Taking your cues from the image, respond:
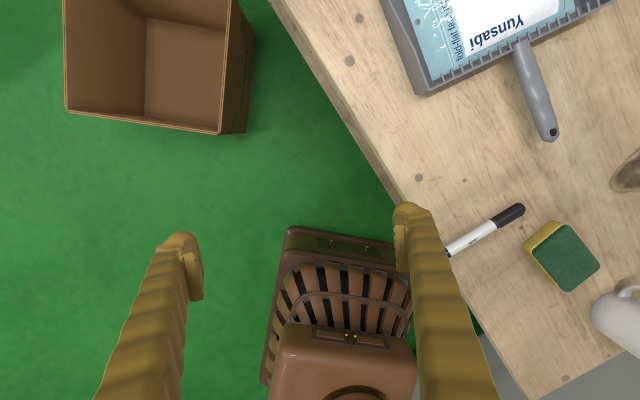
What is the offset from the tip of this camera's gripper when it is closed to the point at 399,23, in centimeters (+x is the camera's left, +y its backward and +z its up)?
(-11.2, -13.8, 24.3)

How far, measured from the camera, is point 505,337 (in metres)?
0.518

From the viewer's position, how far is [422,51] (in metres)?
0.396

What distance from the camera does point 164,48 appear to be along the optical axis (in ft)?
3.951

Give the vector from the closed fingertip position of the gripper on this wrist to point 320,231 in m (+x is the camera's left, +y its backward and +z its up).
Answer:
(-0.018, -1.096, -0.105)

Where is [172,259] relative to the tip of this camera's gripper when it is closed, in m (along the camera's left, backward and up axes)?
(0.073, 0.045, -0.005)

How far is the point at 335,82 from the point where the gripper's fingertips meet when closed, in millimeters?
268

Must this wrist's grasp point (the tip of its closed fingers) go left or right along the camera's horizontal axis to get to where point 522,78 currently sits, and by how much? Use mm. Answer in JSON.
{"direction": "right", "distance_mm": 265}

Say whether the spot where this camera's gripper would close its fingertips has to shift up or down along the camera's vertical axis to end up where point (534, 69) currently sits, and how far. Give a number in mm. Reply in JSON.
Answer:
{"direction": "up", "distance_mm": 189}

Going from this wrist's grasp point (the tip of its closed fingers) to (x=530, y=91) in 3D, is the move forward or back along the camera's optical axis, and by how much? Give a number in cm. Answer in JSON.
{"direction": "forward", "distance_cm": 14.6}

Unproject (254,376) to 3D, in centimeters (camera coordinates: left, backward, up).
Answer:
(33.3, -156.0, -89.7)

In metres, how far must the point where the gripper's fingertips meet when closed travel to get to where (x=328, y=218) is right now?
1.166

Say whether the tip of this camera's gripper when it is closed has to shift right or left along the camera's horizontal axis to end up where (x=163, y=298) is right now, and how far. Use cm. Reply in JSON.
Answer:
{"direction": "left", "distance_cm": 5.4}

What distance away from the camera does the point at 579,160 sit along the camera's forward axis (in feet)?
1.494

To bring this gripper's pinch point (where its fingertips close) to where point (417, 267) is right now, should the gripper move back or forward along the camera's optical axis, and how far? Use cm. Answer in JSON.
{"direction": "back", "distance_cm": 9.2}

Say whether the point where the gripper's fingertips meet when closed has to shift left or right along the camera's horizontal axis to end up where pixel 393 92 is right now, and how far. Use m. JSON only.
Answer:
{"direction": "right", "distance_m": 0.117}

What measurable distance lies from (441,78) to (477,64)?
0.208 feet

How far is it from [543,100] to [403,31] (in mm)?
191

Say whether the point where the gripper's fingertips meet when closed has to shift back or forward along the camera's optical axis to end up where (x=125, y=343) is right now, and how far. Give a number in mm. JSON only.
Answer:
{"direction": "back", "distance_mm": 123}
